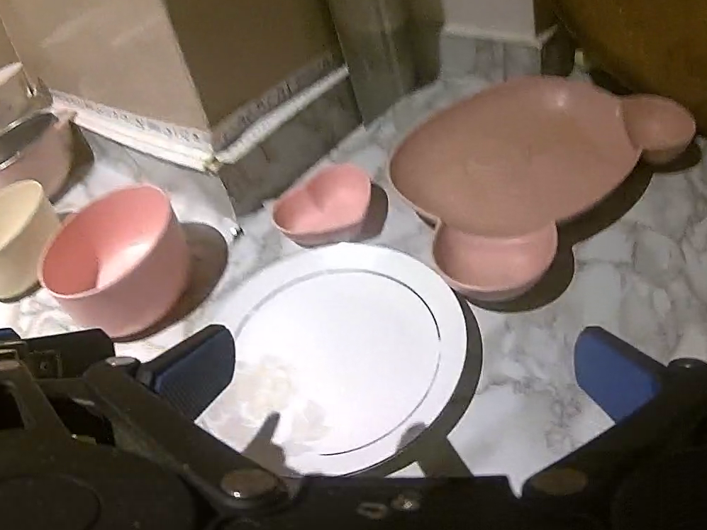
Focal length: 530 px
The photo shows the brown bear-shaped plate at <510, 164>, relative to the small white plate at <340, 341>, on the right.
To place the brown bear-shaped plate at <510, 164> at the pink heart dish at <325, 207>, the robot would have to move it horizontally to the left in the image.
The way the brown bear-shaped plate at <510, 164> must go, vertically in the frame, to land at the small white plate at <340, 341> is down.
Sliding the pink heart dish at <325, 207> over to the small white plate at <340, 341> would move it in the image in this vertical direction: down.
